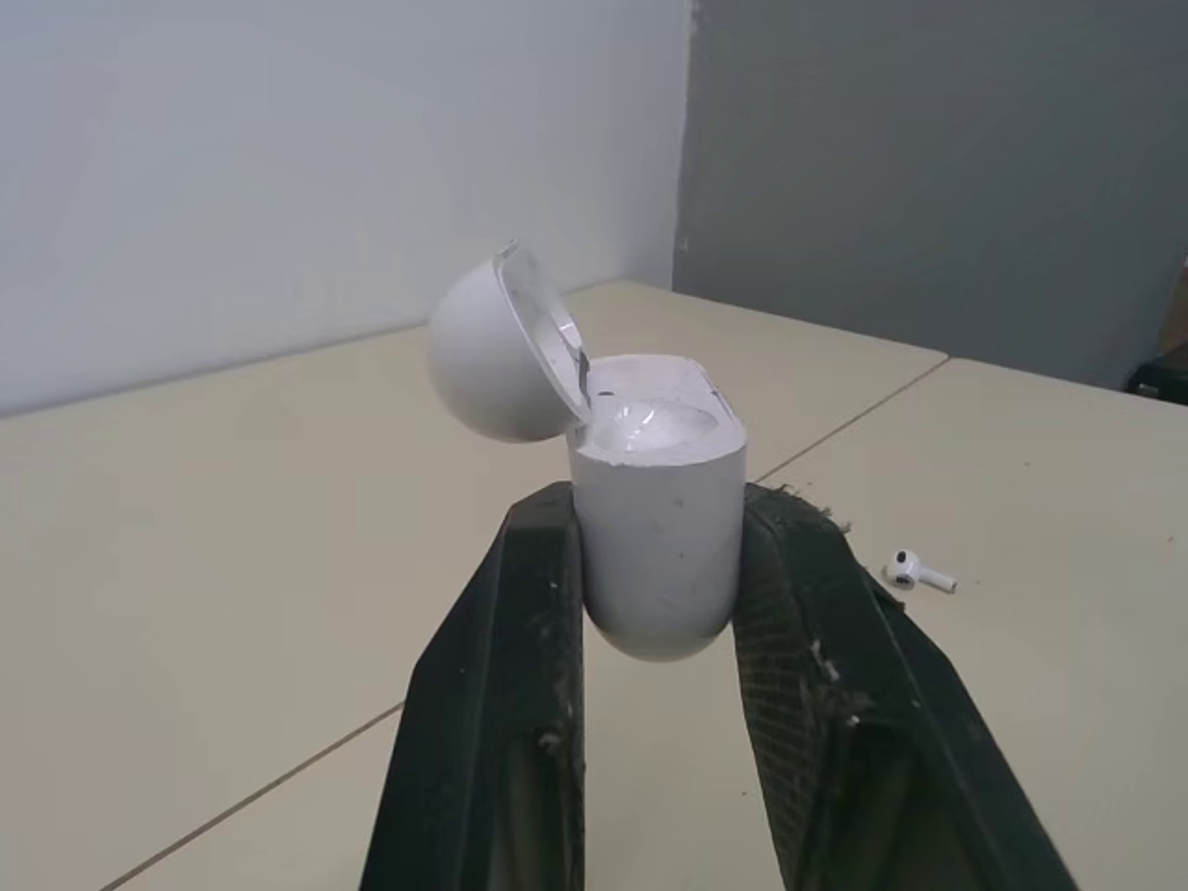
| the lid width across | 1.8 centimeters. |
| viewer distance to the earbud case | 7.7 centimeters. |
| the lid observed depth | 7.5 centimeters. |
